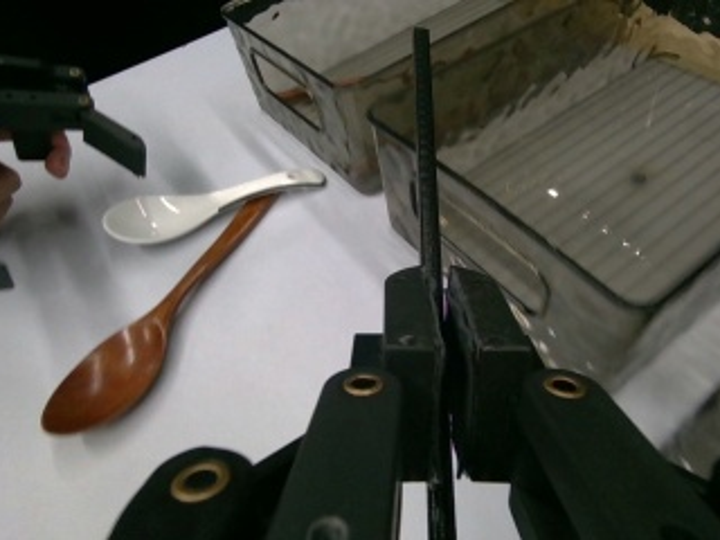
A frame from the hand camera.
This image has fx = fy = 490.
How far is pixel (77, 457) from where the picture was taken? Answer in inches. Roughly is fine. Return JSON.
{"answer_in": 9}
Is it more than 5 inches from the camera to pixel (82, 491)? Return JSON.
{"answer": true}
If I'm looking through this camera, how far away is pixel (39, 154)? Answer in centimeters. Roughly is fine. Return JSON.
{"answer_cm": 29}
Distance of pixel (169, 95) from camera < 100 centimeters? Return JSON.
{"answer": true}
